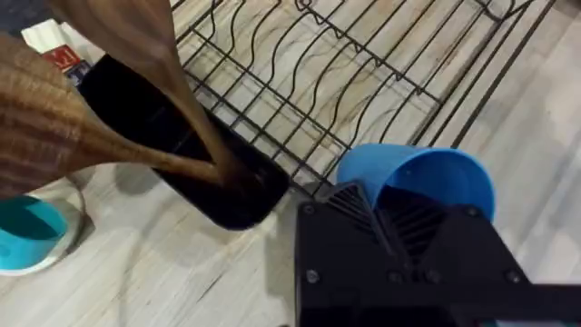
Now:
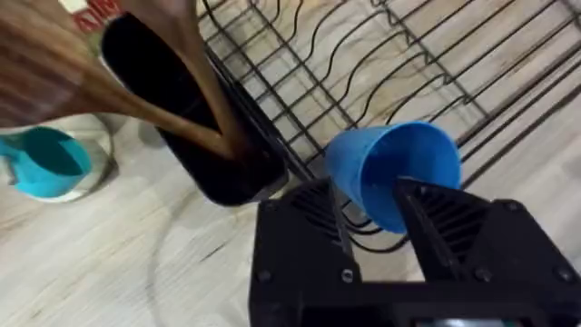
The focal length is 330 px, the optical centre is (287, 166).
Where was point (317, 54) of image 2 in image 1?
[278, 74]
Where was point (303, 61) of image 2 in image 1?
[267, 83]
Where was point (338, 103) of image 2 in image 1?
[307, 114]
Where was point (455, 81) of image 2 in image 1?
[404, 77]
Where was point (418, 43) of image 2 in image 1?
[365, 49]
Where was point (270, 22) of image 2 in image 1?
[227, 53]
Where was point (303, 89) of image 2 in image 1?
[272, 109]
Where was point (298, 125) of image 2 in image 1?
[275, 143]
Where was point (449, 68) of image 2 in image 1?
[396, 67]
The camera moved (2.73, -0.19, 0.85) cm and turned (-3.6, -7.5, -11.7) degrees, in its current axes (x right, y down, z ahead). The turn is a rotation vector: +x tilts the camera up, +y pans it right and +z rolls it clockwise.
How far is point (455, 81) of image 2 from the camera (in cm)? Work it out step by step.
In image 1: (404, 77)
Lens distortion: small
Corrected for the turn = (404, 77) rotated by (3.6, 7.5, 11.7) degrees = (477, 81)
Parallax in x = 477 − 455 = 22 px
Pixels from centre = 477 − 287 = 190 px
Depth = (focal length × move right − pixels from centre × move ahead) ÷ parallax = (330 × 2.73 − 190 × 0.85) ÷ 22 = (900.9 − 161.5) ÷ 22 = 739.4 ÷ 22 = 33.6 cm
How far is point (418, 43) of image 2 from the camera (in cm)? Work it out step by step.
In image 1: (365, 49)
Lens distortion: small
Corrected for the turn = (365, 49) rotated by (3.6, 7.5, 11.7) degrees = (441, 43)
Parallax in x = 441 − 418 = 23 px
Pixels from centre = 441 − 287 = 154 px
Depth = (focal length × move right − pixels from centre × move ahead) ÷ parallax = (330 × 2.73 − 154 × 0.85) ÷ 23 = (900.9 − 130.9) ÷ 23 = 770 ÷ 23 = 33.5 cm
